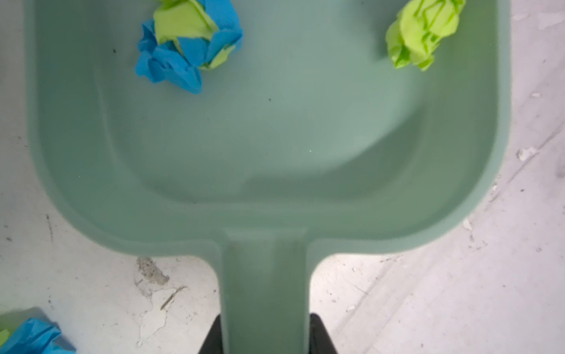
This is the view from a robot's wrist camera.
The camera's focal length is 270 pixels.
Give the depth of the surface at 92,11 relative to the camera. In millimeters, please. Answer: 95 millimeters
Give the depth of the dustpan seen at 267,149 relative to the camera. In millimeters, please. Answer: 106 millimeters
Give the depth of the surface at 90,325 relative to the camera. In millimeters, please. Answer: 136 millimeters
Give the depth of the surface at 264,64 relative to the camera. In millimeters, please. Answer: 102 millimeters
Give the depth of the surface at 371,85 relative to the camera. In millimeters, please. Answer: 104 millimeters
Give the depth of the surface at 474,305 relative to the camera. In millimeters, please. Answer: 133 millimeters
